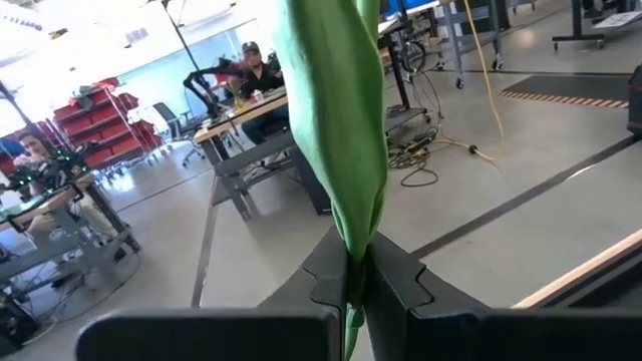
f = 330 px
Of the two, the spot at [95, 224] and the stem at [353, 236], which is closest to the camera?
A. the spot at [95, 224]
B. the stem at [353, 236]
Answer: B. the stem at [353, 236]
What's the depth of the spot at [20, 231] in this frame?
A. 7.0 metres
B. 3.9 metres
C. 2.2 metres
D. 12.6 metres
Answer: C. 2.2 metres
what depth is the spot at [542, 108] at
A. 2.5 metres
B. 1.8 metres
C. 1.3 metres
D. 3.6 metres
Answer: A. 2.5 metres
What is the depth value of the spot at [6, 224]?
A. 2.2 metres
B. 0.5 metres
C. 1.0 metres
D. 4.5 metres
Answer: A. 2.2 metres
From the viewpoint of this shot, is the spot at [441, 72] under 2 metres away?
A. Yes
B. No
Answer: B. No
